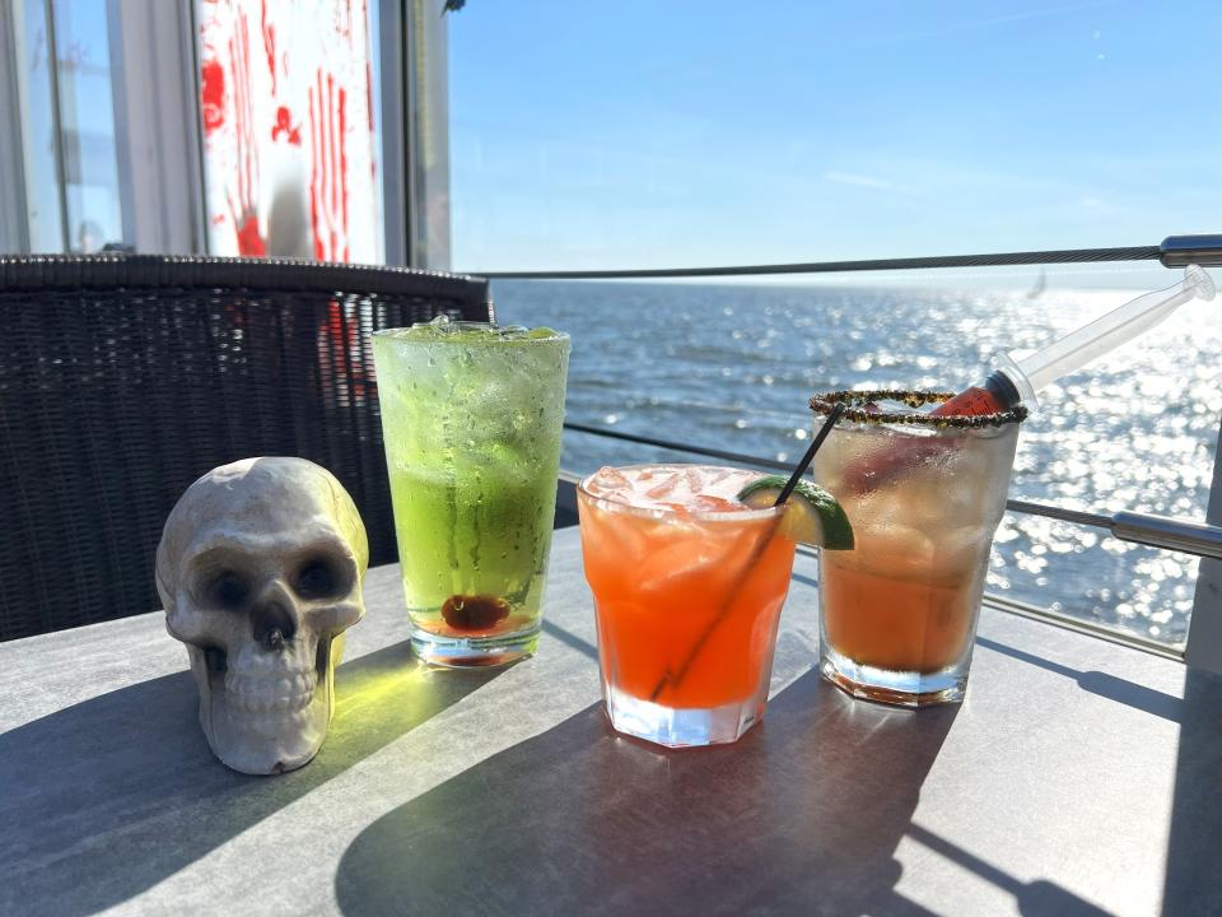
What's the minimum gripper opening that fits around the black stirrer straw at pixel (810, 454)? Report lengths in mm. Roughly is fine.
4

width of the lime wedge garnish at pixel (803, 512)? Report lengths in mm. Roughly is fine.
22

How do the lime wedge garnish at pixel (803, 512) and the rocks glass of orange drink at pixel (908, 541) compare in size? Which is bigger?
rocks glass of orange drink

